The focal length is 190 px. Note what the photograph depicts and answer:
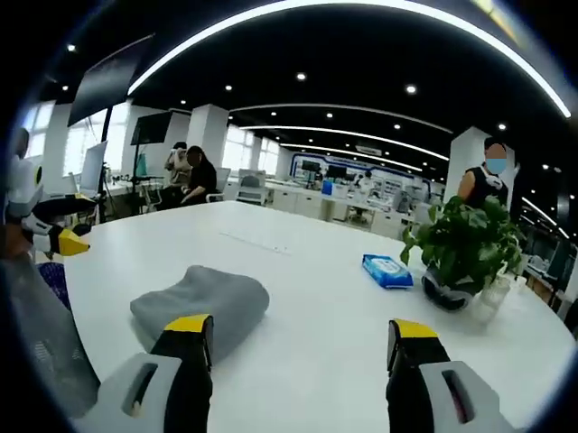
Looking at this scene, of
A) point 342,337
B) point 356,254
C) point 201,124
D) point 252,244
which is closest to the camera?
point 342,337

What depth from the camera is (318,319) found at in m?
0.319

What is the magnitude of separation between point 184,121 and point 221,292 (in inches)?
196.46

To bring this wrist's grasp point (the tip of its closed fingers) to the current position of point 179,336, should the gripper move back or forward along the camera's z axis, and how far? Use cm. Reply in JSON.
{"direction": "back", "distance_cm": 5.7}

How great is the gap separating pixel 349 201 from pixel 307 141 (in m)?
3.179

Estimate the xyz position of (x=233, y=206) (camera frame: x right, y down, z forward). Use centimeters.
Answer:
(-40.7, -15.6, 117.6)

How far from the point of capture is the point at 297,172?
18.011 feet

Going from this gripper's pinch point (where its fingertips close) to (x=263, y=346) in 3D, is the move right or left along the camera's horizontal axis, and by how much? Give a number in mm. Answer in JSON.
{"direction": "left", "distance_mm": 60}

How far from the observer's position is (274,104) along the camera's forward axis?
3.529 meters

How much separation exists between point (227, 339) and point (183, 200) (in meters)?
2.069

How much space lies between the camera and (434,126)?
282.6 centimetres

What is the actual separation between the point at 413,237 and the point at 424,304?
0.214 m

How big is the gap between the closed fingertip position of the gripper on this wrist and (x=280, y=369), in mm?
153

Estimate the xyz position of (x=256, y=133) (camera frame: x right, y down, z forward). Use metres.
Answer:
(-1.204, -2.925, 5.169)

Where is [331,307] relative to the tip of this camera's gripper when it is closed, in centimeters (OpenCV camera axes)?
(6.0, 10.1, 23.4)

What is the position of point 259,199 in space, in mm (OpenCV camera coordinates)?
(-548, -453, 2766)

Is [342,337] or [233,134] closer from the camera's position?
[342,337]

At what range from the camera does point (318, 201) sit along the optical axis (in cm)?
269.0

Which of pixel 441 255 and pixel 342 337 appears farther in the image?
pixel 441 255

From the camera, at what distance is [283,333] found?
0.272m

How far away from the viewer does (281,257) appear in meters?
0.560

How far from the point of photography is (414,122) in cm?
305.2

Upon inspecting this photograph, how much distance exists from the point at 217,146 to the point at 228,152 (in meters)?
1.214

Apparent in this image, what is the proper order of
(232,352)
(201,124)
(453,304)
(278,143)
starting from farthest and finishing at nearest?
(278,143) → (201,124) → (453,304) → (232,352)

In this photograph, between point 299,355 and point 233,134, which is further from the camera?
point 233,134

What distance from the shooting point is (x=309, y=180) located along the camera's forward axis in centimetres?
509.5

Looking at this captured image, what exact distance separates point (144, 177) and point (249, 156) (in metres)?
4.475
